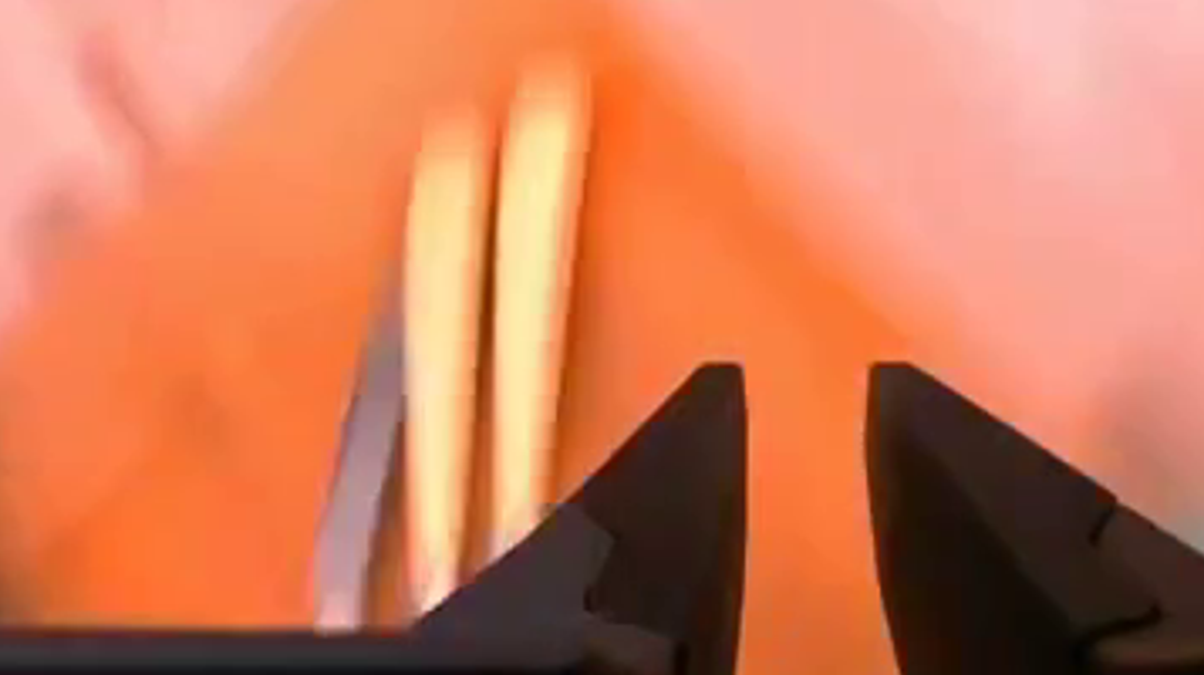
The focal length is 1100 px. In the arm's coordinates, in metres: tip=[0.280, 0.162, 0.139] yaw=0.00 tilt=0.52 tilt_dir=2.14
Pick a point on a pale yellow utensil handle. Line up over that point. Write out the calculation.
Pale yellow utensil handle: pixel (544, 133)
Going straight down, the gripper lands at: (944, 354)
Error right in the image ≈ -0.093 m
Error up in the image ≈ 0.053 m
Image right, in the arm's axes = (cos(yaw), sin(yaw)) = (cos(0.00), sin(0.00)) = (1.000, 0.000)
Image up, in the arm's axes = (-sin(yaw), cos(yaw)) = (0.000, 1.000)
Move = error right · image right + error up · image up = -0.093 · (1.000, 0.000) + 0.053 · (0.000, 1.000) = (-0.093, 0.053) m
New position = tip + move = (0.280, 0.162) + (-0.093, 0.053) = (0.187, 0.215) m
Length of the move = √((-0.093)² + 0.053²) = 0.107 m
Lined up before the move (within 0.02 m)? 0.107 ≥ 0.02, so no
